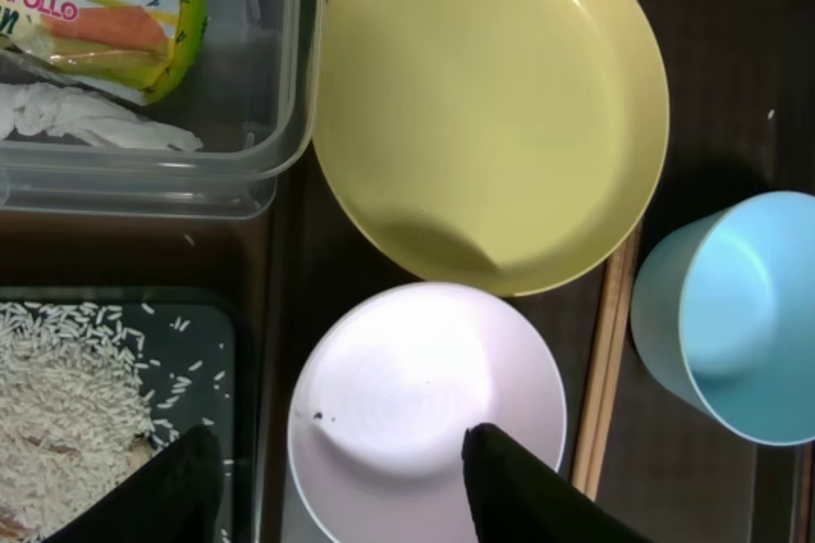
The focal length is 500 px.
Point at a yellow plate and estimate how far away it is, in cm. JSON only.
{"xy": [492, 122], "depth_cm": 25.4}
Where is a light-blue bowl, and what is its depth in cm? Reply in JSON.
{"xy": [725, 313], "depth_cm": 27.7}
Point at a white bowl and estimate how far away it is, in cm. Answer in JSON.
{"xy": [431, 365], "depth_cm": 24.4}
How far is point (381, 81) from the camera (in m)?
0.245
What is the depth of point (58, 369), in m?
0.216
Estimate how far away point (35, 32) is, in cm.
20.2
